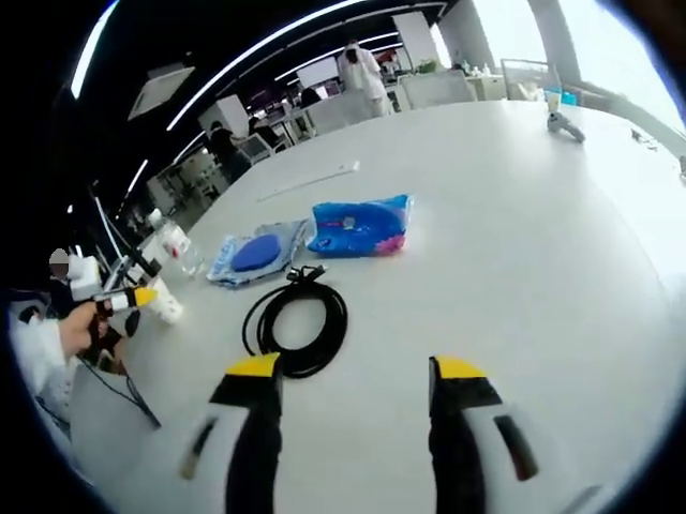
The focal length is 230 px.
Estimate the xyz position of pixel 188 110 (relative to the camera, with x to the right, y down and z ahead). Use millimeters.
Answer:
(-3933, -3576, 3364)

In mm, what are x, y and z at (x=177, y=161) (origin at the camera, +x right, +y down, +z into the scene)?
(-4435, -2509, 3985)

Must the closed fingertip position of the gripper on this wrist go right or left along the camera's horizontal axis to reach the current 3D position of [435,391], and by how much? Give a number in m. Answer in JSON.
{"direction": "right", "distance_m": 0.024}

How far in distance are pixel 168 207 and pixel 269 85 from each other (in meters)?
3.838

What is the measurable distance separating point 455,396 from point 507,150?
45.4 centimetres

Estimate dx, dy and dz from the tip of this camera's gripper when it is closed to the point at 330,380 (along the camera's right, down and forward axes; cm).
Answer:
(-3.0, 4.7, 4.4)

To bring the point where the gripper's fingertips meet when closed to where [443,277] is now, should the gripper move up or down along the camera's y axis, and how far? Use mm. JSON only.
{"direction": "up", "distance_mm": 38}

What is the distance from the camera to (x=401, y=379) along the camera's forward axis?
15.2cm

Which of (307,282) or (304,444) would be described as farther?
(307,282)

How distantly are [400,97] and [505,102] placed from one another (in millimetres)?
2153

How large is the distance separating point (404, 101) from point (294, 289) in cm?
295.7

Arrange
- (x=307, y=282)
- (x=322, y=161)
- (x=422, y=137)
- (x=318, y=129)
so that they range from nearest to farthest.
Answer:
(x=307, y=282), (x=422, y=137), (x=322, y=161), (x=318, y=129)

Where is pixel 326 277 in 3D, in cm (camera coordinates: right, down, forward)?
(-3.1, 2.1, 26.2)

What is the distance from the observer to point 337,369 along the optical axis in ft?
0.580

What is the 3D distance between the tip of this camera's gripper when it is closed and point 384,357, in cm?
5.2

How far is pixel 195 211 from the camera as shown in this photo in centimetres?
422.2

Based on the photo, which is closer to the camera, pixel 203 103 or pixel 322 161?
pixel 322 161

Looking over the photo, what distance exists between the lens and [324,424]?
14.4 cm

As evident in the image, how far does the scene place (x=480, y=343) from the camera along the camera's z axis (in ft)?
0.479

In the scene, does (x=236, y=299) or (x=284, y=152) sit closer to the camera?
(x=236, y=299)

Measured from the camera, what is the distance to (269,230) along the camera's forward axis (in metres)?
0.376

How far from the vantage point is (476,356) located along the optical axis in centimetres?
14.1

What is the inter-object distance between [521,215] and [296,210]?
38.2 cm

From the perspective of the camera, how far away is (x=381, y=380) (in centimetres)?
15.7

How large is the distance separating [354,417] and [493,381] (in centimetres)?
10.8

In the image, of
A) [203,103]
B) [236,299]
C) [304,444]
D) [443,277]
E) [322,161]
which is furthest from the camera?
[203,103]

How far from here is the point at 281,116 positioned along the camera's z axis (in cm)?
293.6
